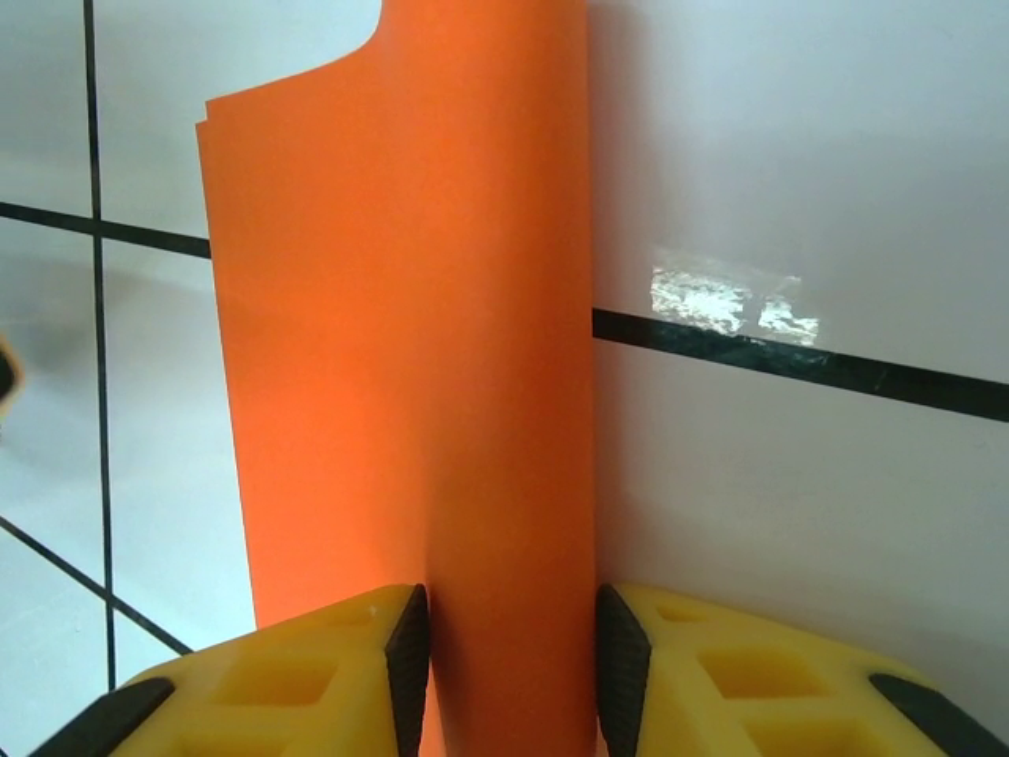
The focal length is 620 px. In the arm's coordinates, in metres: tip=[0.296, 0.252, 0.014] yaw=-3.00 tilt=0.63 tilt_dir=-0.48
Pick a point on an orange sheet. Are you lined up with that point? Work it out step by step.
Orange sheet: pixel (398, 425)
Going straight down, the gripper lands at: (517, 615)
Error right in the picture ≈ -0.023 m
Error up in the picture ≈ 0.027 m
Picture right, in the arm's axes = (cos(yaw), sin(yaw)) = (cos(-3.00), sin(-3.00)) = (-0.990, -0.141)
Picture up, in the arm's axes = (-sin(yaw), cos(yaw)) = (0.141, -0.990)
Move = error right * picture right + error up * picture up = -0.023 * (-0.990, -0.141) + 0.027 * (0.141, -0.990) = (0.027, -0.023) m
Goal = tip + move = (0.296, 0.252) + (0.027, -0.023) = (0.323, 0.229) m
Distance to move = sqrt(0.027^2 + (-0.023)^2) = 0.035 m
Lined up (within 0.02 m)? 0.035 >= 0.02, so no
